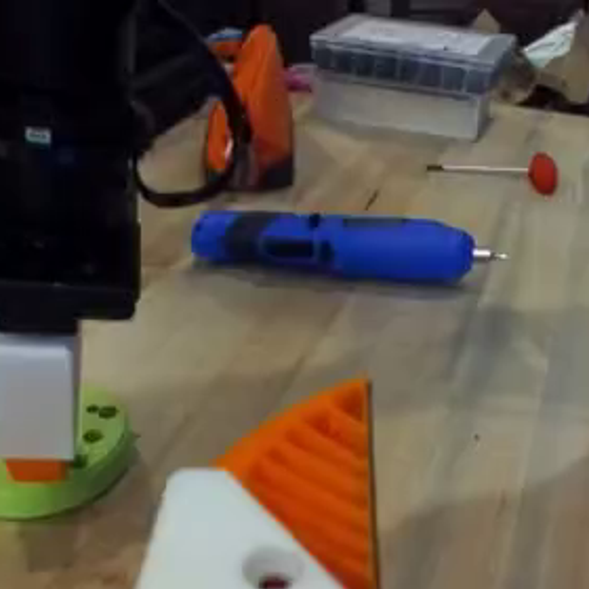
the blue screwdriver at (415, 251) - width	4.2 cm
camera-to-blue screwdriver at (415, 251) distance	53.8 cm
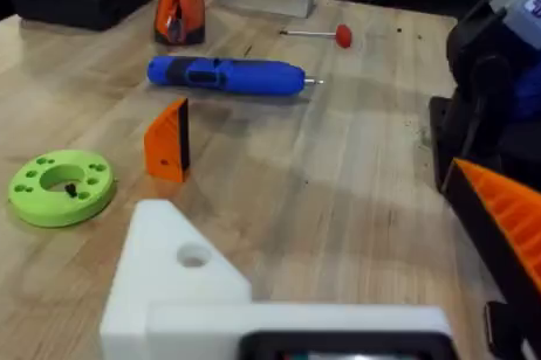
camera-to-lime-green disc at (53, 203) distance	35.9 cm
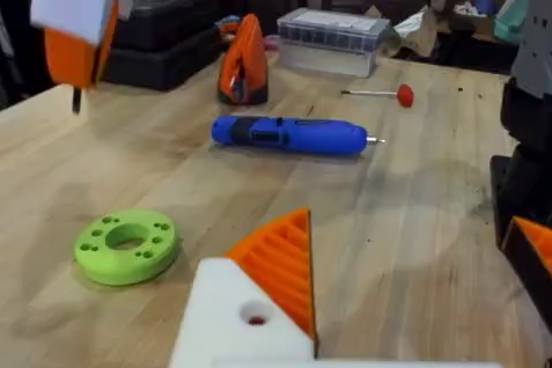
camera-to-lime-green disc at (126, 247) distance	40.3 cm
